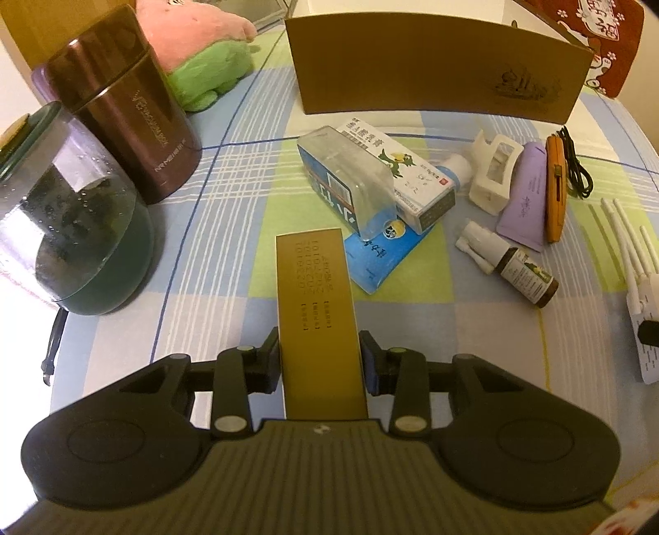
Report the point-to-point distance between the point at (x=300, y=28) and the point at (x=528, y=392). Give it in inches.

11.7 inches

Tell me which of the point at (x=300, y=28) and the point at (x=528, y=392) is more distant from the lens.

the point at (x=300, y=28)

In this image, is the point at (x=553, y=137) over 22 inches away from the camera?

no

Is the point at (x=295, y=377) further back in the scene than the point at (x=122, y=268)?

no

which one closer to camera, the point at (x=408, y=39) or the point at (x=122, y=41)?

the point at (x=122, y=41)

